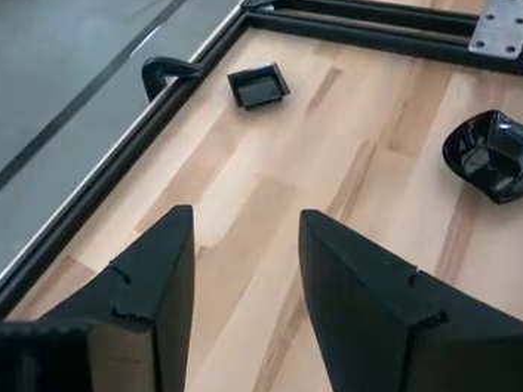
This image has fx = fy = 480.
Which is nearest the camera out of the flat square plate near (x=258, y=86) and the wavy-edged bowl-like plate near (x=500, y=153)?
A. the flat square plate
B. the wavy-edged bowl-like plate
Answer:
B
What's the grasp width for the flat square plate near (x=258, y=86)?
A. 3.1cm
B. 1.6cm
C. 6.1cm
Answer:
C
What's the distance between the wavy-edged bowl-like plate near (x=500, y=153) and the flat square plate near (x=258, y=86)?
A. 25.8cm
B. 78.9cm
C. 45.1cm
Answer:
A
